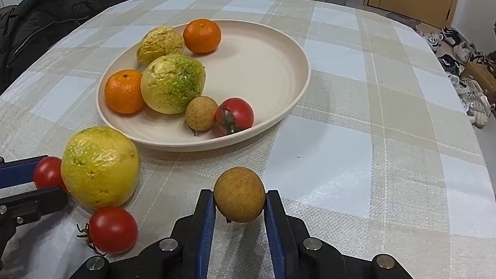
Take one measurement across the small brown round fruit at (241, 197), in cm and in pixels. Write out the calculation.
Physical size ≈ 2.8 cm
Edge pixels: (227, 169), (252, 220)
Size in pixels = √((252 − 227)² + (220 − 169)²) = 57 px
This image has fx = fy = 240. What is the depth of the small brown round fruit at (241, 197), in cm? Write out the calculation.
Distance = focal length × physical size ÷ size in pixels = 240 × 2.8 ÷ 57 = 11.8 cm
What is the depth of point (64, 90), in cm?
26.2
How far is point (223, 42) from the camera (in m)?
0.29
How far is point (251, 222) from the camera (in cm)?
14.6
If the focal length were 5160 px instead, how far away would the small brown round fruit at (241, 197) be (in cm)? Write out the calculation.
Distance = focal length × physical size ÷ size in pixels = 5160 × 2.8 ÷ 57 = 253.5 cm
